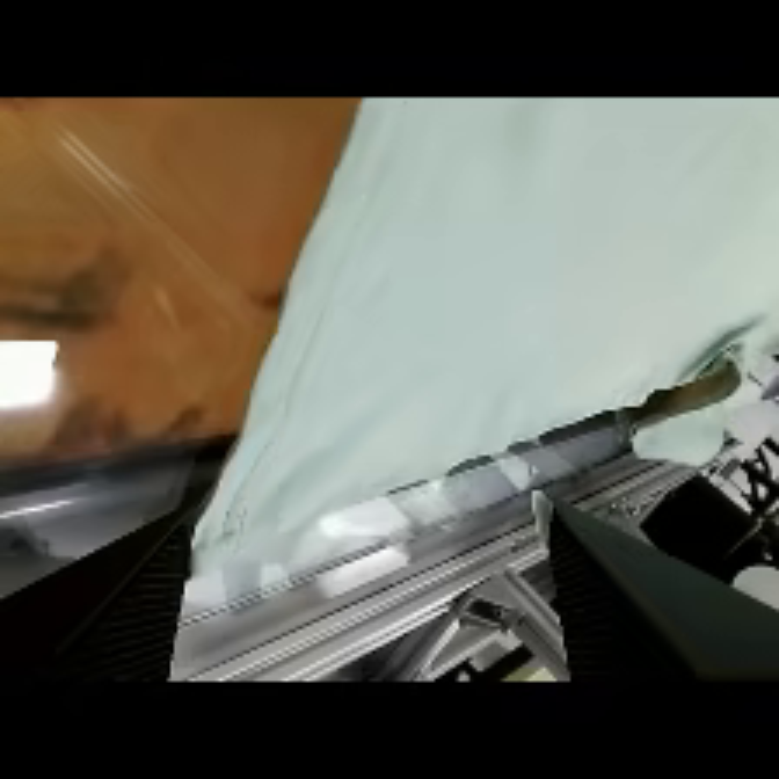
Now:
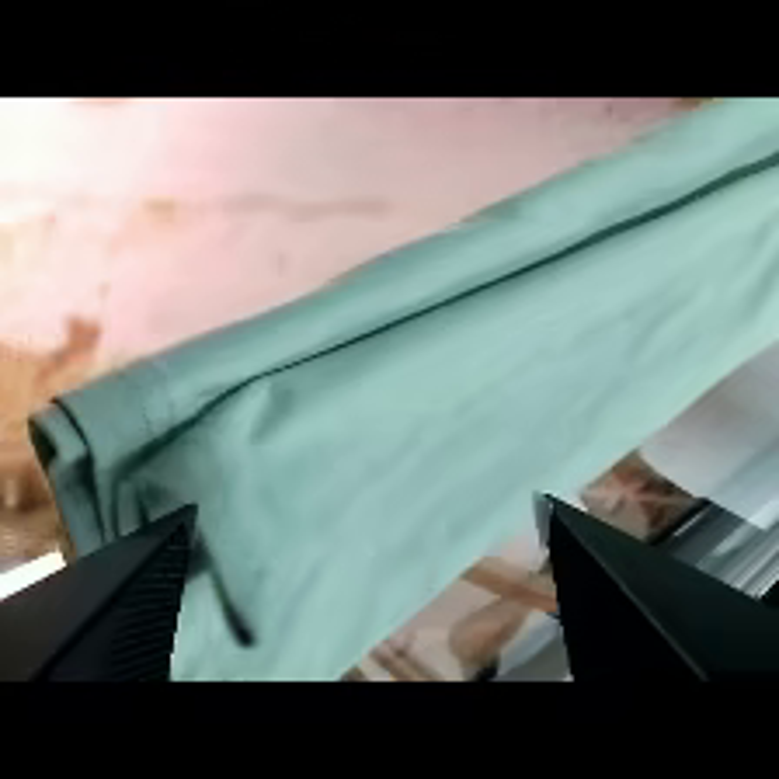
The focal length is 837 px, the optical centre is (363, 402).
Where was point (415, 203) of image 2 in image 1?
out of view
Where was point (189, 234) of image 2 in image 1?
out of view
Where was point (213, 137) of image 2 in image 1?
out of view
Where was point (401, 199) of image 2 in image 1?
out of view
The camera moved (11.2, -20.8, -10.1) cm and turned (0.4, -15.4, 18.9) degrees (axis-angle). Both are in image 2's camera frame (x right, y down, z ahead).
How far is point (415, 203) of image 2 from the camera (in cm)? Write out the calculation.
Same point in image 1: out of view, so can't triangulate
Depth ~ 24.7 cm
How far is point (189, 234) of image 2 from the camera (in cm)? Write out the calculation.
Same point in image 1: out of view, so can't triangulate
Depth ~ 20.1 cm
